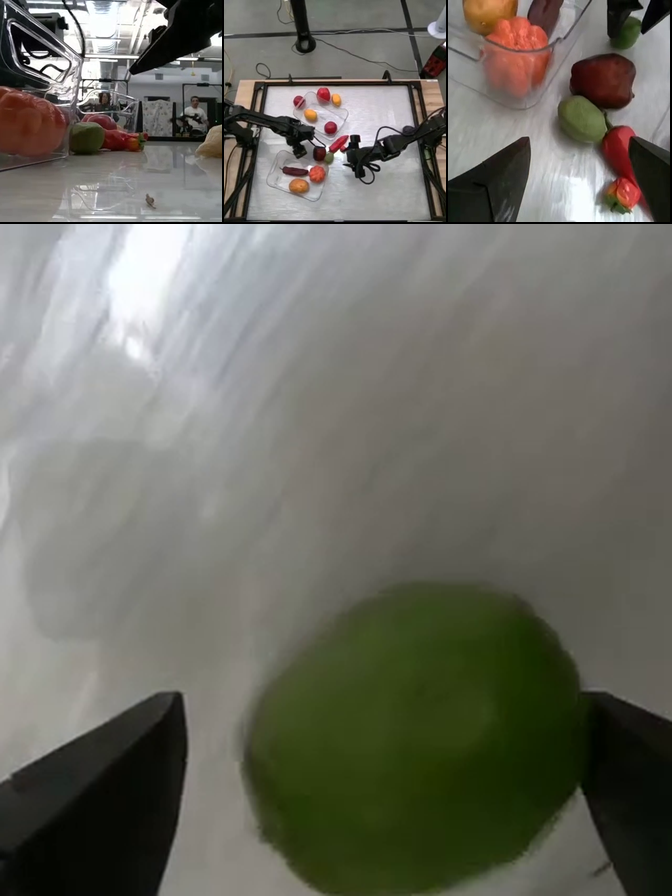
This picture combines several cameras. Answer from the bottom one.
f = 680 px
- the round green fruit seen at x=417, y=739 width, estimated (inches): 2.3
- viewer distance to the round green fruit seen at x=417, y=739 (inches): 4.1
